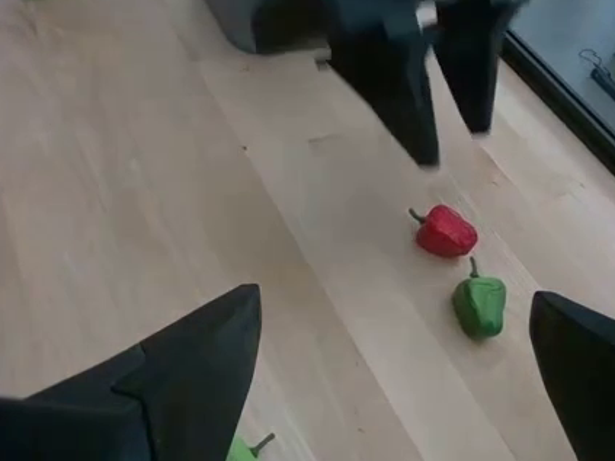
### Which is nearer in depth, the surface at <326, 426> or the surface at <381, 170>? Reply in plain English.
Closer: the surface at <326, 426>

### What is the distance between the camera and the surface at <409, 416>? Reply in plain English.
Roughly 25 cm.

### What's the depth to the surface at <582, 268>? Reply in plain English.
Looks like 33 cm.

### Report the depth value at the surface at <481, 425>. Reply in plain English.
The surface at <481, 425> sits about 25 cm away.

### Estimate the distance that separates the surface at <582, 268> and the surface at <481, 425>. Reply in plain English.
It comes to 15 cm.

### What distance is the surface at <192, 67> from the camera at? Reply in plain English.
Approximately 37 cm.

### From the camera, how far is the surface at <340, 375>? Reply in plain English.
The camera is 25 cm from the surface at <340, 375>.

